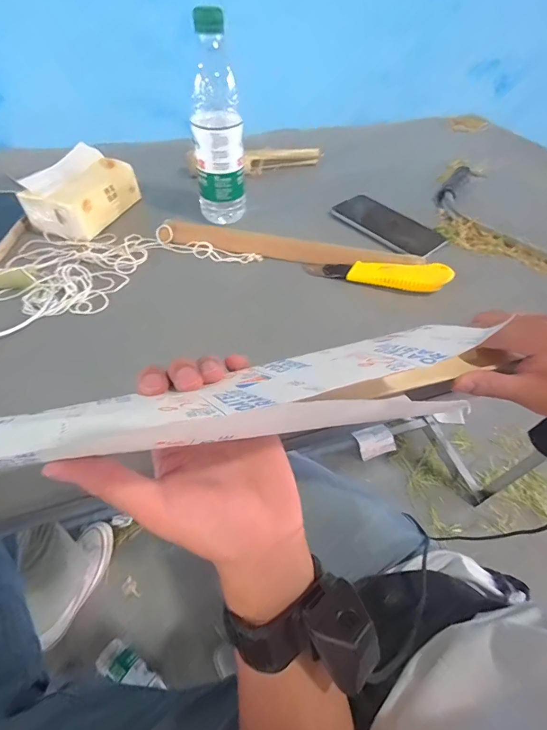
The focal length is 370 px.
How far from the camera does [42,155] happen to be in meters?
0.619

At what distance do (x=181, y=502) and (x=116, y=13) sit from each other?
1184mm

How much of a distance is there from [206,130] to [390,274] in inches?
11.07

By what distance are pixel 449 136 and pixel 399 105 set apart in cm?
120.5

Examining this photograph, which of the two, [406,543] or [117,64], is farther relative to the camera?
[117,64]

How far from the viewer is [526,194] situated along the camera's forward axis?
59.6cm

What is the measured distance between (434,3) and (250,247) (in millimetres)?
1556

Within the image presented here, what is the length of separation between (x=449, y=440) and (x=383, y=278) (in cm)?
97.8

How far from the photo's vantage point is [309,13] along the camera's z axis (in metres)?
1.556

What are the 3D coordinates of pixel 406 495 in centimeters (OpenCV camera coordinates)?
(40.4, 39.9, 113.1)

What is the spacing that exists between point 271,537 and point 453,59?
190.8 centimetres

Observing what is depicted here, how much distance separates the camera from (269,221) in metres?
0.727

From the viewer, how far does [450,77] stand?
148.1 centimetres

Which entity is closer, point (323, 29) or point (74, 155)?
point (74, 155)

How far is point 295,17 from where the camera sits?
5.205ft

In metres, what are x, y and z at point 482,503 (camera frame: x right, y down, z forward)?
(0.626, 0.415, 1.111)

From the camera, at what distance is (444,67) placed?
57.75 inches

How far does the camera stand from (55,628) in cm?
84.6

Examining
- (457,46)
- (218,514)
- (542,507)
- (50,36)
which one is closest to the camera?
(218,514)

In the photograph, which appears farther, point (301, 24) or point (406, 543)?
point (301, 24)

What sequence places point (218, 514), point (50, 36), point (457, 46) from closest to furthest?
1. point (218, 514)
2. point (50, 36)
3. point (457, 46)

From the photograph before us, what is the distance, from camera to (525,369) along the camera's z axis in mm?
310

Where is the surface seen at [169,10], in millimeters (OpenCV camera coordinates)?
(-251, -852, 866)
